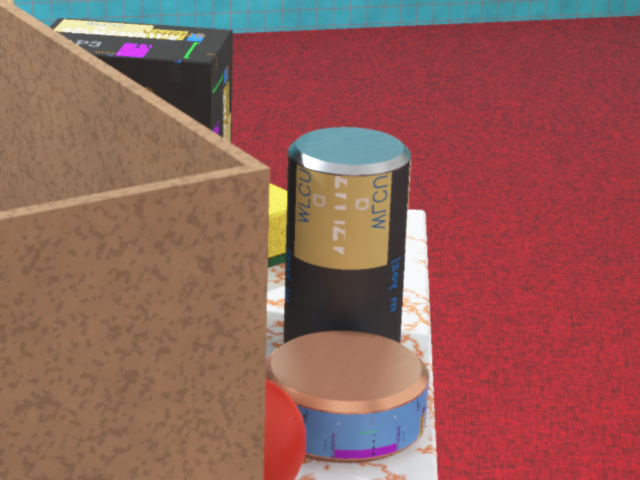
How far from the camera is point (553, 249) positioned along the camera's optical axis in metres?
2.714

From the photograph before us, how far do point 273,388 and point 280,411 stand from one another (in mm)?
15

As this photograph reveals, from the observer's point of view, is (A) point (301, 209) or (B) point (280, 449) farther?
(A) point (301, 209)

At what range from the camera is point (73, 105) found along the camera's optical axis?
0.731 m

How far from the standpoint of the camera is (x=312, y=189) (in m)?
0.891

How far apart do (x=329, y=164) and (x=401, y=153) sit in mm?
42

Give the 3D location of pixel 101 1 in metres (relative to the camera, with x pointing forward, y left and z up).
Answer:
(3.653, 0.470, 0.513)

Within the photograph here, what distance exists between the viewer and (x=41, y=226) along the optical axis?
0.562 m

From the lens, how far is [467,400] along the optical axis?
2247 mm

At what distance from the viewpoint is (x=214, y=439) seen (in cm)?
63.5

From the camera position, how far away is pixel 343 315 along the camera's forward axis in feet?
2.996

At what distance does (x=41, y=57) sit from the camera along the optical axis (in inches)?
29.60

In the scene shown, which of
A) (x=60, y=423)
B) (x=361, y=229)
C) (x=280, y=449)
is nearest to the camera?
(x=60, y=423)

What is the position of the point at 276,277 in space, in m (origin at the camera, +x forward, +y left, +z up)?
(1.043, 0.027, -0.023)

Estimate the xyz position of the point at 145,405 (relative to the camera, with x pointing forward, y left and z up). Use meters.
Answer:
(0.612, 0.063, -0.060)

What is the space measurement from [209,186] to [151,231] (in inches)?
1.02

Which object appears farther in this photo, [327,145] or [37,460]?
[327,145]

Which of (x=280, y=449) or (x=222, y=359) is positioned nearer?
(x=222, y=359)

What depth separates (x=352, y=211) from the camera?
2.917ft

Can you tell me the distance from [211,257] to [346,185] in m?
0.286

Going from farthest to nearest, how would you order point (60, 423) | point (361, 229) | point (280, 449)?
point (361, 229), point (280, 449), point (60, 423)

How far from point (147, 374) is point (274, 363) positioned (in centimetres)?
26.0

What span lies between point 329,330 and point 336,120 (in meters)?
2.347
